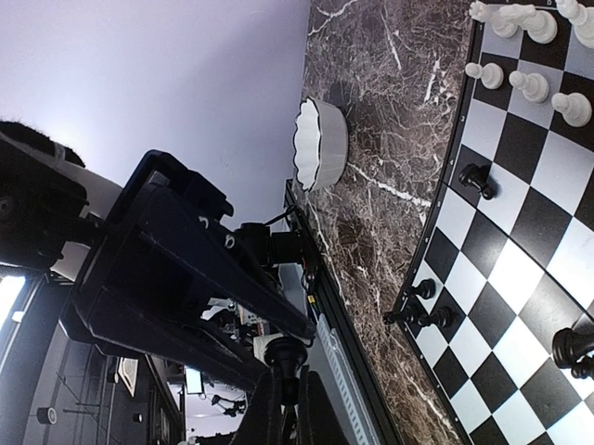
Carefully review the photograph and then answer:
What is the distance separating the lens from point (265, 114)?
674mm

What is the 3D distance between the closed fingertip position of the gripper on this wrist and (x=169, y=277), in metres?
0.080

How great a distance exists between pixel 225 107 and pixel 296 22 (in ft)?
0.780

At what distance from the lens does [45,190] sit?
0.082 meters

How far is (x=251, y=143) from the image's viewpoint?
70.9cm

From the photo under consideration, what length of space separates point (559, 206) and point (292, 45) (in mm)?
610

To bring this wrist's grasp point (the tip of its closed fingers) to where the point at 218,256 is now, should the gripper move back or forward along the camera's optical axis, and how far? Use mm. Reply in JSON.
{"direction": "forward", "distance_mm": 20}

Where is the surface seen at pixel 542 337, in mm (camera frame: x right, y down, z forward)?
(133, 60, 122)

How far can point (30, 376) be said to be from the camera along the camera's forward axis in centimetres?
213.3

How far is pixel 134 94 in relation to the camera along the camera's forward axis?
0.591 meters

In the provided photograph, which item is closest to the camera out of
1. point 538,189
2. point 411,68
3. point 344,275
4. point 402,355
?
point 538,189

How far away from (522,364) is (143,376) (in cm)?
622.0

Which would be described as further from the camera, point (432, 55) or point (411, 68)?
point (411, 68)

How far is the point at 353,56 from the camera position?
0.373m

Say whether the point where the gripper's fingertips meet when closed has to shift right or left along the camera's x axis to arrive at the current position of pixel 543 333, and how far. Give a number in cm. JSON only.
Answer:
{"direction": "right", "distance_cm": 13.2}

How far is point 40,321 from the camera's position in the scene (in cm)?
252.7

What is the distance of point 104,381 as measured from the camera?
383.3cm

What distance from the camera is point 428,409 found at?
23.9cm

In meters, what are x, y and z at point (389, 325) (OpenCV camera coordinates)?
(0.108, 0.110, 0.318)

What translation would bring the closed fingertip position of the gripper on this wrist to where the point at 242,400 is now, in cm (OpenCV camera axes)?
(-51.7, 195.7, 311.8)

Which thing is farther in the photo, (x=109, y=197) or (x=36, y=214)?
(x=109, y=197)

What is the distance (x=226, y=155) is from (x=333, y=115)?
37.2cm

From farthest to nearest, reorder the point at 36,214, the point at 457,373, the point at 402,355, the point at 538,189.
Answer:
the point at 402,355 → the point at 457,373 → the point at 538,189 → the point at 36,214

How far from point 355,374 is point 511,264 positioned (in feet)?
1.043

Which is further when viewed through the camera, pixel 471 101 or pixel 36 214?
pixel 471 101

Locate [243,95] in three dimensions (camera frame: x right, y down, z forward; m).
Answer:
(-0.095, -0.274, 0.640)

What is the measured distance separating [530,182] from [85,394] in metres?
4.974
